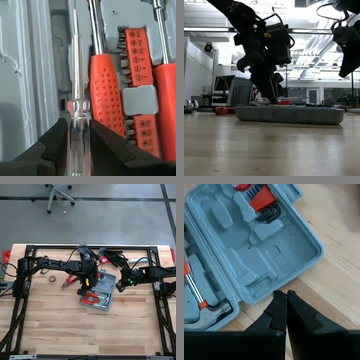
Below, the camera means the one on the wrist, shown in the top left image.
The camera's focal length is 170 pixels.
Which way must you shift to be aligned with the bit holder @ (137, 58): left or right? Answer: right
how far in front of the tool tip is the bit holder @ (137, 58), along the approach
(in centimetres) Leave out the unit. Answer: 4.6
